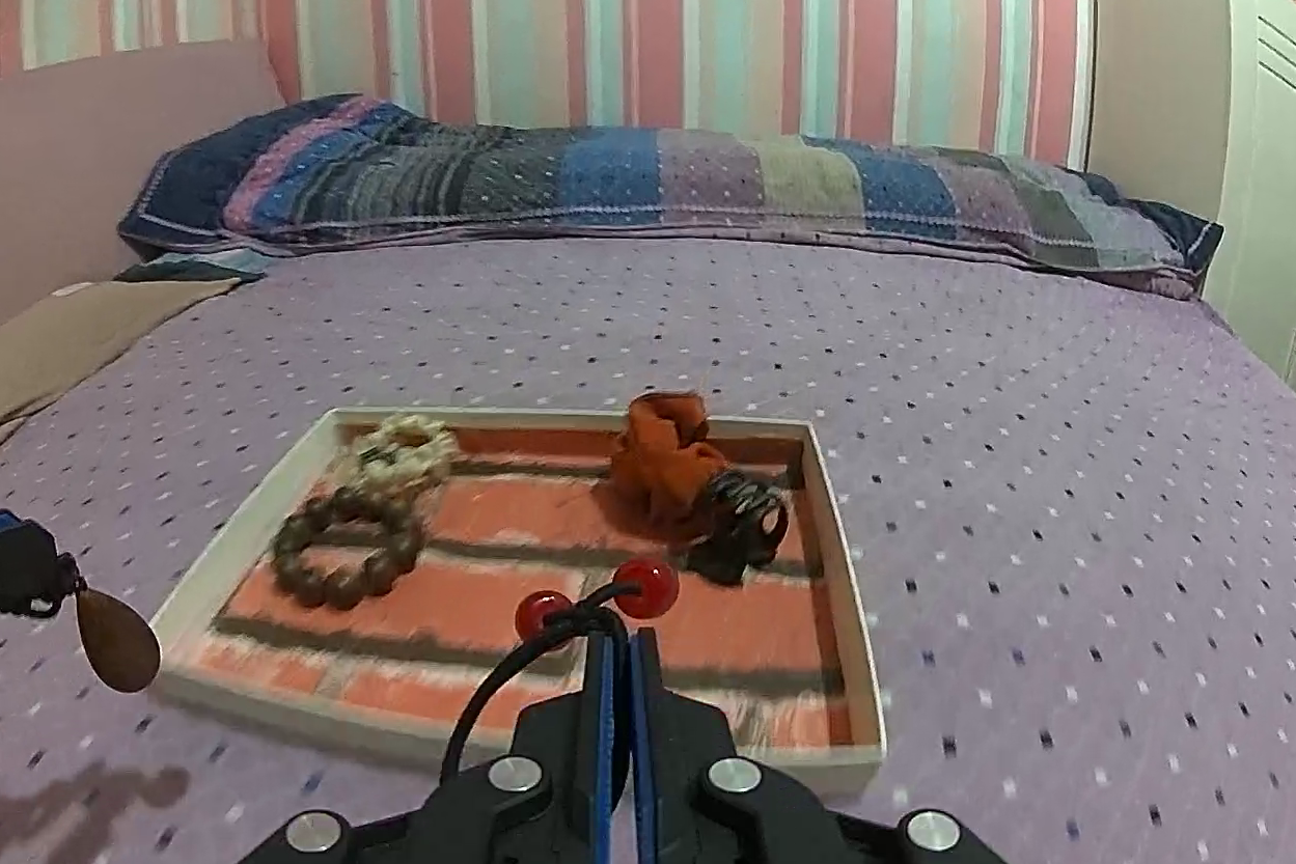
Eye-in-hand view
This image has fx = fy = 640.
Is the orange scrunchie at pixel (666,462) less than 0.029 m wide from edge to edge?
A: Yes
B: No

B: No

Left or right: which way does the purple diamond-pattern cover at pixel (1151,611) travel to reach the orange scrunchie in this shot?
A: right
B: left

B: left

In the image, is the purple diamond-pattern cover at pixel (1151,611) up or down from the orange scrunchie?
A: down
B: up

A: down

